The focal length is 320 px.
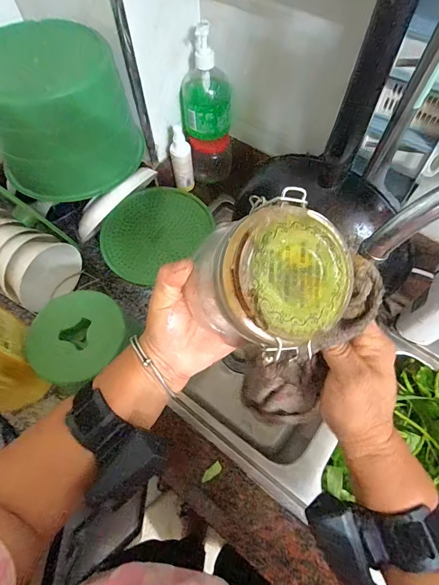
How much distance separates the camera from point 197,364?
30.2 cm

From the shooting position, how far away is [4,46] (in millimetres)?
383

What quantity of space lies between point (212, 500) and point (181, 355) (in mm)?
276

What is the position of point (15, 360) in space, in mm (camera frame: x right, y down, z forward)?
(-249, 83, 396)

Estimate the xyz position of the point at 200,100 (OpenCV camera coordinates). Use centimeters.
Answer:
(-3.2, -32.7, 55.0)

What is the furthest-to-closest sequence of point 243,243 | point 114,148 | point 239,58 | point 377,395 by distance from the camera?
point 239,58
point 114,148
point 377,395
point 243,243

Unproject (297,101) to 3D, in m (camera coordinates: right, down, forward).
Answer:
(0.128, -0.313, 0.531)

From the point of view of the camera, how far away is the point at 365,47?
11.91 inches

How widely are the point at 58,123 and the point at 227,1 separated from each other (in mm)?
343

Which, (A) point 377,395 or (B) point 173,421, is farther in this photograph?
(B) point 173,421

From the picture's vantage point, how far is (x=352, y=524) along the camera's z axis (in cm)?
24.5

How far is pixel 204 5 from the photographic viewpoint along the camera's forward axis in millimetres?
499

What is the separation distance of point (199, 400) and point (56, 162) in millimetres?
507

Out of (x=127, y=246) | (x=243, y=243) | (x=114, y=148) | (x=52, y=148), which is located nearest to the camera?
(x=243, y=243)

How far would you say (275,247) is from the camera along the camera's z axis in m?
0.203

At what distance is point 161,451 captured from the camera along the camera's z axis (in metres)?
0.466

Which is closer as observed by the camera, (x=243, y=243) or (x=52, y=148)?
(x=243, y=243)

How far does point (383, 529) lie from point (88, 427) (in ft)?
0.786

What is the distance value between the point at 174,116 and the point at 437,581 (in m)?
0.680

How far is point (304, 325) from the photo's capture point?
206mm

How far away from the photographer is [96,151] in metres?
0.436

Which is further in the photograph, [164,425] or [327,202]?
[164,425]

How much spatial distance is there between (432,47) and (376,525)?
0.385 m
